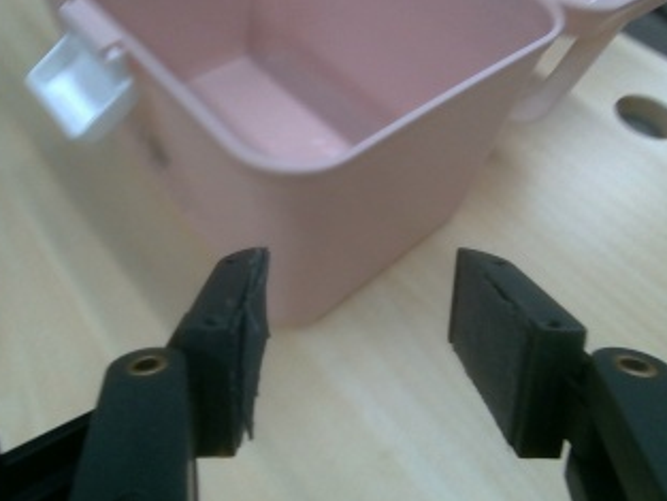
For the white latch at (79, 86) and the point at (457, 158), whose distance to the camera is larger?
A. the point at (457, 158) B. the white latch at (79, 86)
Answer:
A
What's the z-distance of the pink lidded box at (346, 197) from the camera?
A. 18.3 inches B. 4.0 inches C. 6.6 inches D. 11.0 inches
Answer:
C
Is the distance from the camera to the point at (599, 105) smaller than the distance from the camera to the point at (335, 188)?
A. Yes B. No
Answer:
B
Work out how far the point at (380, 207) is from the camera's viewpoint.
A. 7.8 inches B. 16.5 inches
Answer:
A
which is deeper the point at (354, 139) or the point at (608, 376)
A. the point at (354, 139) B. the point at (608, 376)
Answer:
A
Any idea how far the point at (380, 207) is from the white latch at (79, 86)?
A. 9.0 inches B. 5.0 inches
Answer:
B
Say the depth of the point at (107, 433).
A. 2.1 inches B. 3.3 inches
Answer:
A
